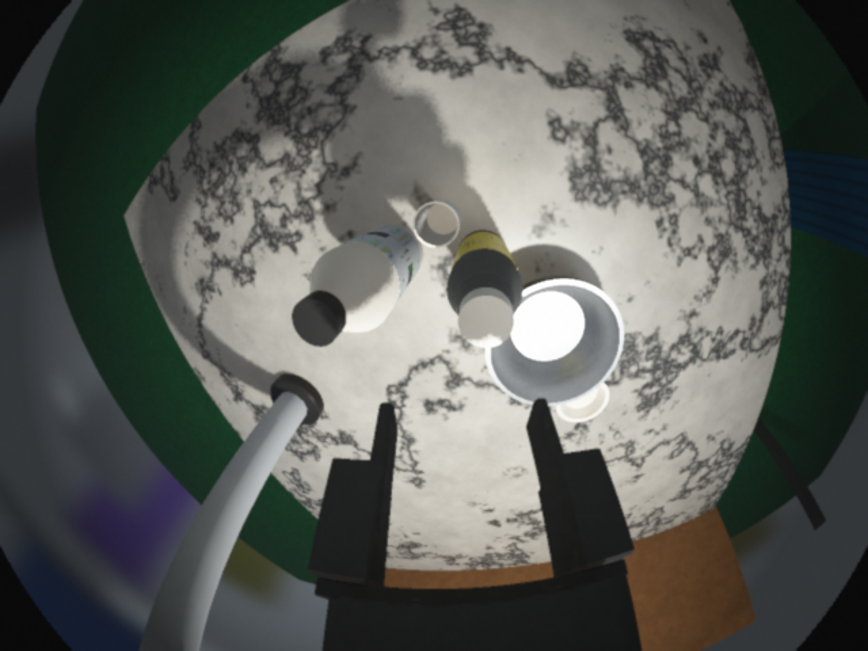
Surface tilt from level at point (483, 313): 0°
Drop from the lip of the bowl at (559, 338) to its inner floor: 48 millimeters
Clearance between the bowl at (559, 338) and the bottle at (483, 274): 11 millimeters
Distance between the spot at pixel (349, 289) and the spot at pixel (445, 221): 150 millimeters
